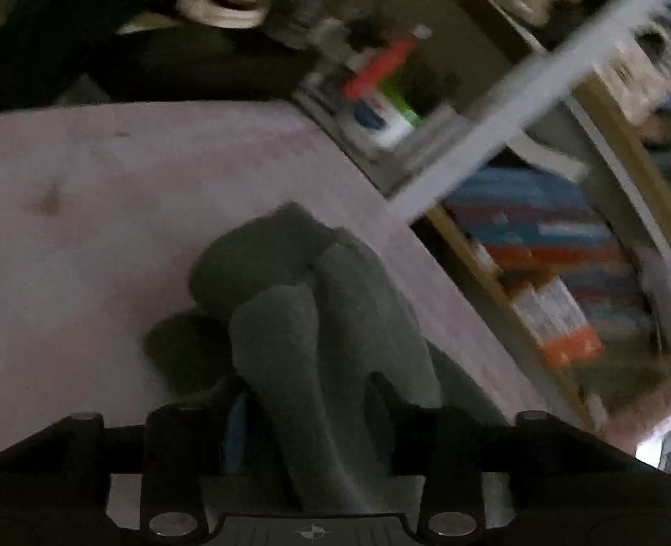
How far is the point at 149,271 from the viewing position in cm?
19.3

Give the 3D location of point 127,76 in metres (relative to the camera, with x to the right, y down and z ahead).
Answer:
(-0.154, -0.146, 0.308)

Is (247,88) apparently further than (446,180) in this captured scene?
No

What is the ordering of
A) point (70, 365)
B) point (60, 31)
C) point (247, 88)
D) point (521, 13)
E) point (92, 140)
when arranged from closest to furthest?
point (70, 365), point (92, 140), point (60, 31), point (247, 88), point (521, 13)

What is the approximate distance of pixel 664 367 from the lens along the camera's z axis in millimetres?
661

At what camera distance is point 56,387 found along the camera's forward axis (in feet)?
0.411

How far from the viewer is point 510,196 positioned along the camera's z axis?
0.655 metres

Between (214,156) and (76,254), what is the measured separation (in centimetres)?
16.5

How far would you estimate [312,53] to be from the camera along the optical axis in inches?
21.89

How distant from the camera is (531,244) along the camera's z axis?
0.664 meters

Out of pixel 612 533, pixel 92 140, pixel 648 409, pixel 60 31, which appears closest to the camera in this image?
pixel 612 533

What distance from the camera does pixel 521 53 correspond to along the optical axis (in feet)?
2.141

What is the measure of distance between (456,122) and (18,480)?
0.645m

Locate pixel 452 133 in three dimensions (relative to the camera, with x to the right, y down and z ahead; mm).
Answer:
(157, -185, 602)

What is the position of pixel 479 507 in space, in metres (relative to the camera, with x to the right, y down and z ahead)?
(0.022, 0.035, 0.063)

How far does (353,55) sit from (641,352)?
68.2cm

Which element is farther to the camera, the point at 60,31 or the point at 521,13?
the point at 521,13

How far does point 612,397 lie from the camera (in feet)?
2.315

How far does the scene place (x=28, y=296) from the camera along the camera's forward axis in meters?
0.135

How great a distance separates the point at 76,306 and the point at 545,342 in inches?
25.52

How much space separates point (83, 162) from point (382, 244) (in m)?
0.324

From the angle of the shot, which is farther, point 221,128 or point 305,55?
point 305,55

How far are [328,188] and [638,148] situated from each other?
16.91 inches
